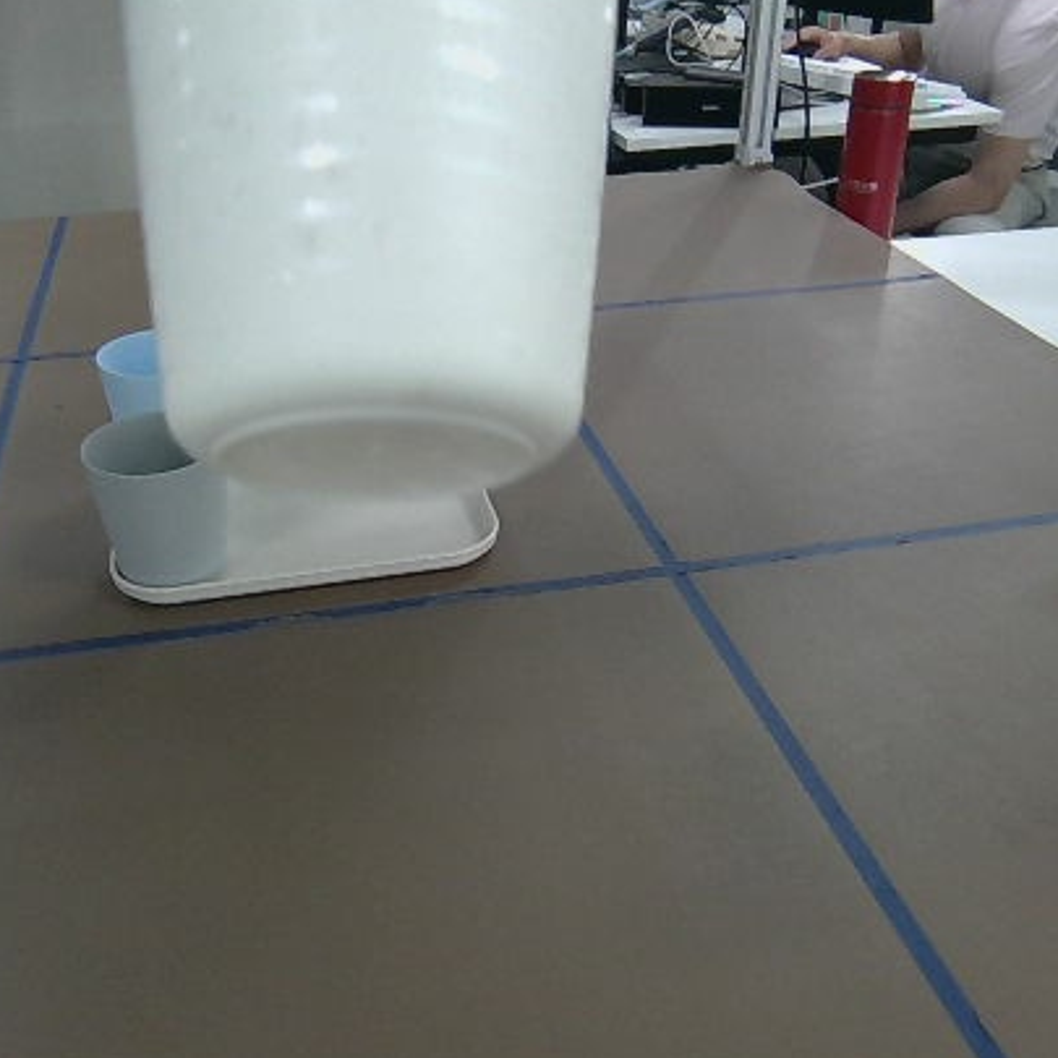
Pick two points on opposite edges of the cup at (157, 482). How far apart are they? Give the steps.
Actual span ≈ 9.7 cm
Edge pixels: (135, 415), (190, 581)
Span in pixels = √((190 − 135)² + (581 − 415)²) = 175 px
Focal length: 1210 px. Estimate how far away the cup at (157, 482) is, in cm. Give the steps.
Distance = focal length × actual span / span in pixels = 1210 × 9.7 / 175 = 67.1 cm
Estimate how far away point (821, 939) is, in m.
0.46
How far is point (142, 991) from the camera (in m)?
0.45
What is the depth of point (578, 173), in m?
0.20
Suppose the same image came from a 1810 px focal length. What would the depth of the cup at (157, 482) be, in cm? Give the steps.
Distance = focal length × actual span / span in pixels = 1810 × 9.7 / 175 = 100.3 cm
